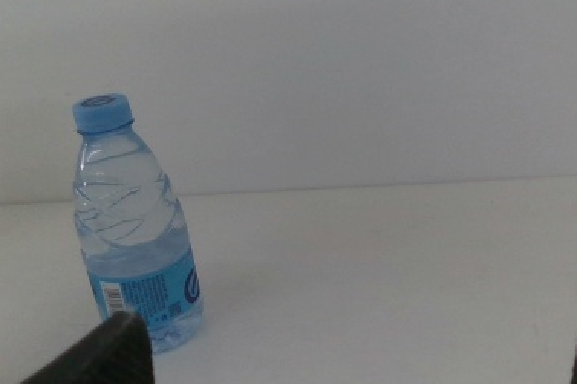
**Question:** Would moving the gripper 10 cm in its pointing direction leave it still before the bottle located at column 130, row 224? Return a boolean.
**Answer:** True

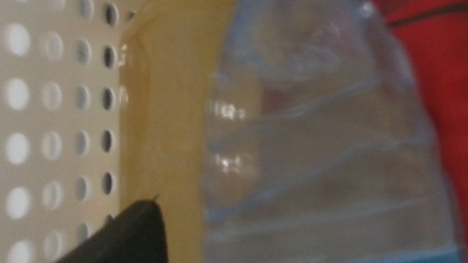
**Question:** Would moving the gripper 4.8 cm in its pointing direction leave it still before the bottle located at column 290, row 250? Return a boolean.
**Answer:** False

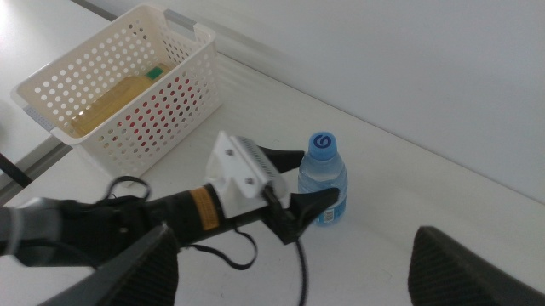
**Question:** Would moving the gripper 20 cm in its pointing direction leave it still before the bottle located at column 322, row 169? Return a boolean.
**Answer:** True

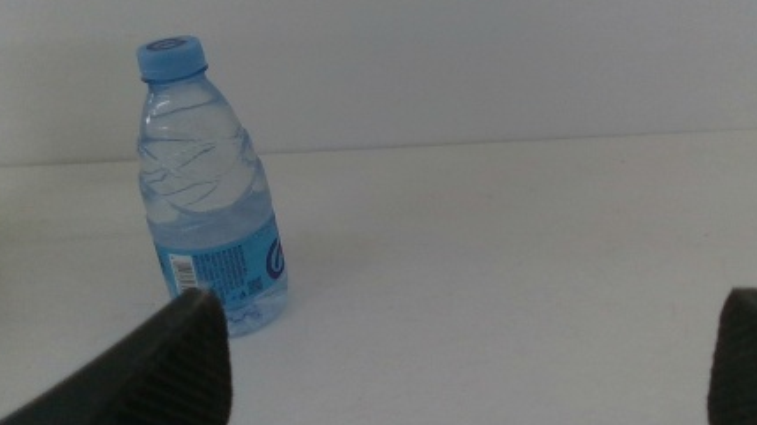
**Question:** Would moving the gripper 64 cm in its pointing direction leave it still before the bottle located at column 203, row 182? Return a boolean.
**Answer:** False

